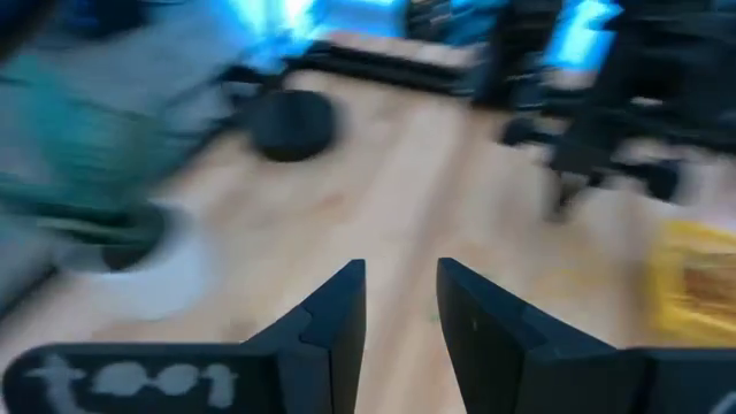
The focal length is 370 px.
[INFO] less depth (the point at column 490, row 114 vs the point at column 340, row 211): the point at column 340, row 211
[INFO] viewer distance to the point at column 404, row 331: 35.5 cm
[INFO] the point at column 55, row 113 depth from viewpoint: 28.5 cm
